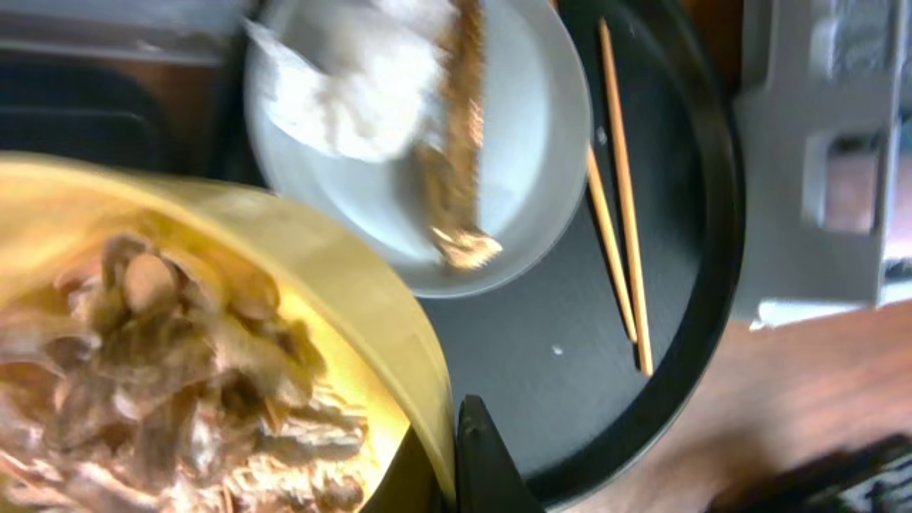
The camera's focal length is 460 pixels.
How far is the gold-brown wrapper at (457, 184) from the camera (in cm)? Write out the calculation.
Real size: about 11.9 cm
Opposite edges: (447, 34), (464, 270)
Size in the image = sqrt((464 - 447)^2 + (270 - 34)^2) = 237 px
Depth = focal length * real size / size in the image = 460 * 11.9 / 237 = 23.1 cm
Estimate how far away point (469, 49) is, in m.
0.24
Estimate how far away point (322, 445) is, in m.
0.13
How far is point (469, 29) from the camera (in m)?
0.23
